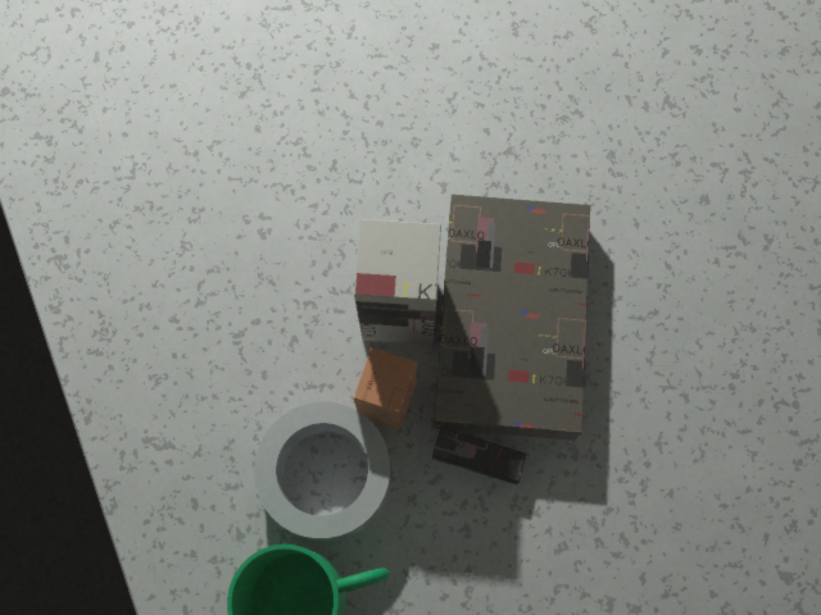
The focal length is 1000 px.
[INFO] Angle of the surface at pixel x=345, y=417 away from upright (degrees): 90
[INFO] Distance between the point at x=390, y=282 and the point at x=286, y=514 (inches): 8.3
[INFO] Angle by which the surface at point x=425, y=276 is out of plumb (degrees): 90
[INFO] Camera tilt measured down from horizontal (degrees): 74
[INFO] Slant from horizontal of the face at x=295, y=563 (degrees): 0
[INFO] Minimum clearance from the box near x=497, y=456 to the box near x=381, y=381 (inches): 1.3
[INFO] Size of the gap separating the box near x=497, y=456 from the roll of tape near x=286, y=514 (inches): 1.4
